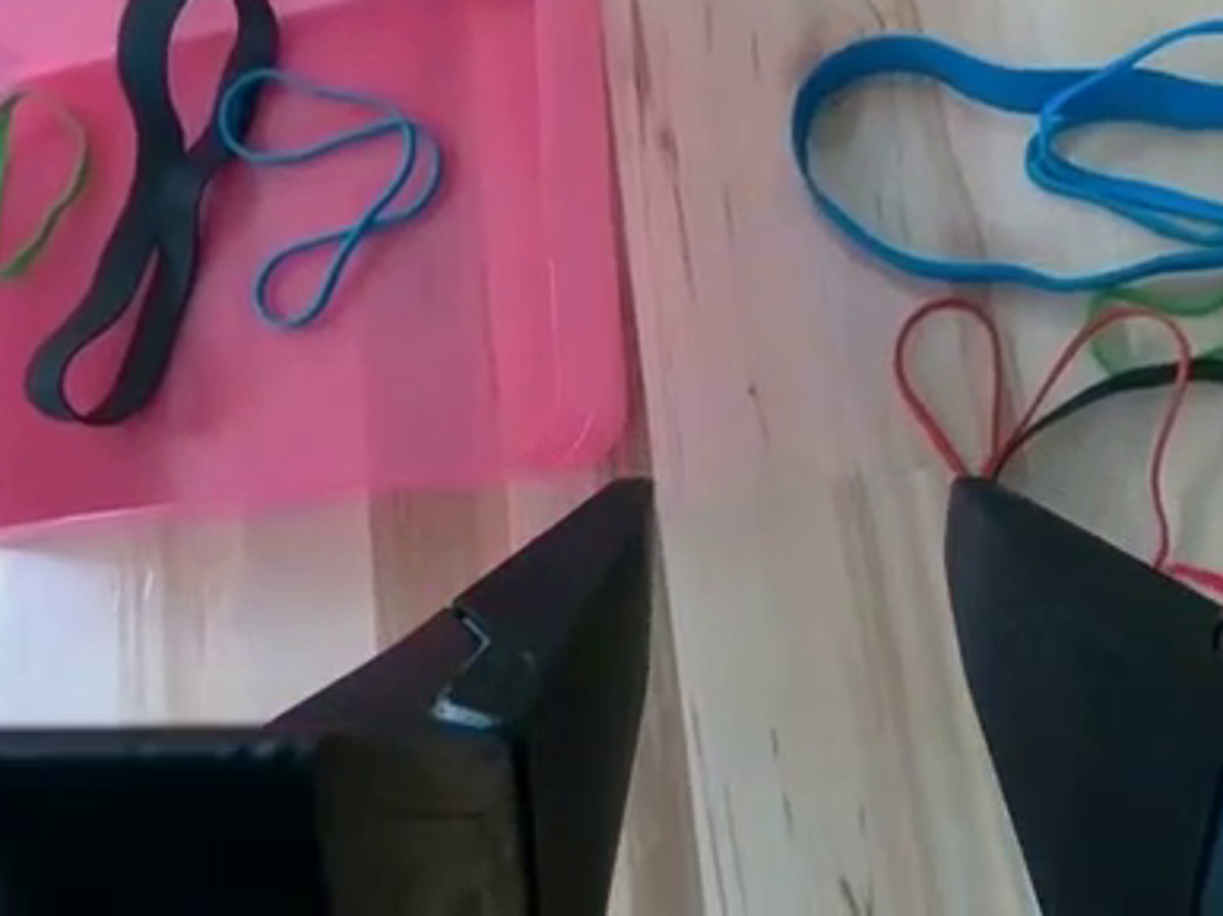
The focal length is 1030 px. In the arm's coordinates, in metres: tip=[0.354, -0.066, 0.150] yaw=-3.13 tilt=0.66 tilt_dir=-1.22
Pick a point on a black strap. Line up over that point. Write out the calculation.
Black strap: at (153, 245)
Where the gripper would land: (926, 590)
Error right in the image ≈ -0.239 m
Error up in the image ≈ 0.110 m
Image right, in the arm's axes = (cos(yaw), sin(yaw)) = (cos(-3.13), sin(-3.13)) = (-1.000, -0.012)
Image up, in the arm's axes = (-sin(yaw), cos(yaw)) = (0.012, -1.000)
Move = error right × image right + error up × image up = -0.239 × (-1.000, -0.012) + 0.110 × (0.012, -1.000) = (0.240, -0.107) m
Goal = tip + move = (0.354, -0.066) + (0.240, -0.107) = (0.594, -0.173) m
Distance to move = √(0.240² + (-0.107)²) = 0.263 m
Lined up before the move (within 0.02 m)? 0.263 ≥ 0.02, so no
